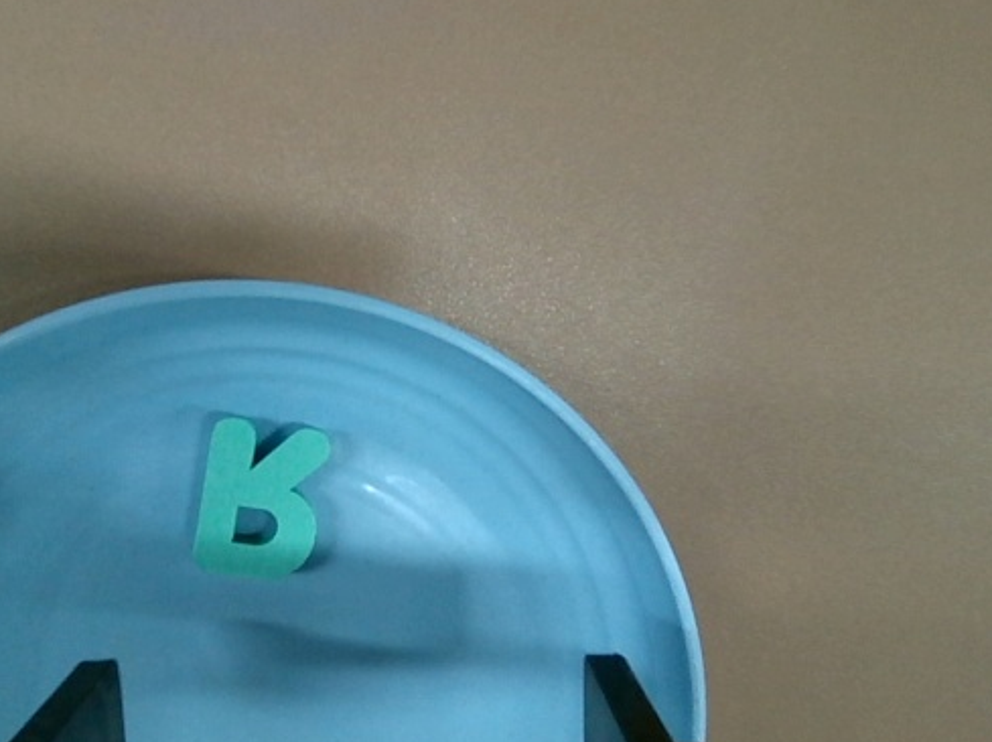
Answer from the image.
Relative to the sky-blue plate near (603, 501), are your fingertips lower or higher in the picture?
The fingertips are lower in the picture.
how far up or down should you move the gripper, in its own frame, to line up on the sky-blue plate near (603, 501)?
Shift 0.033 m up.
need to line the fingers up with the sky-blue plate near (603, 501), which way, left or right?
Should be right.
